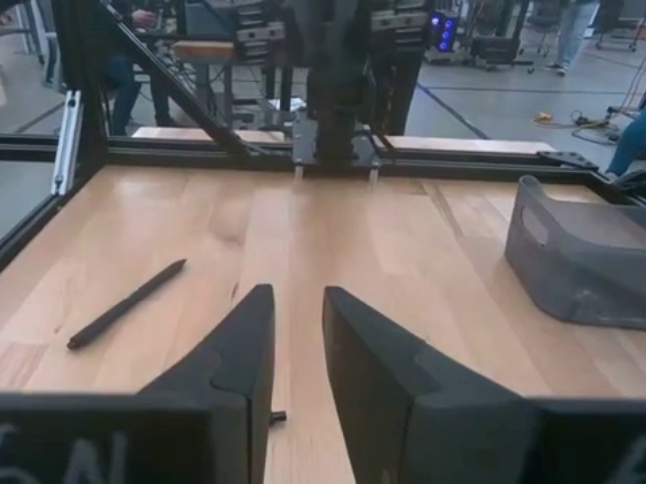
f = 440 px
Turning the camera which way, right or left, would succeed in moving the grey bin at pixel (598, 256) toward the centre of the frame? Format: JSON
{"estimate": "right"}

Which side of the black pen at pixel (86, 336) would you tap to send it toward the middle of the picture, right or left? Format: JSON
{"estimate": "left"}

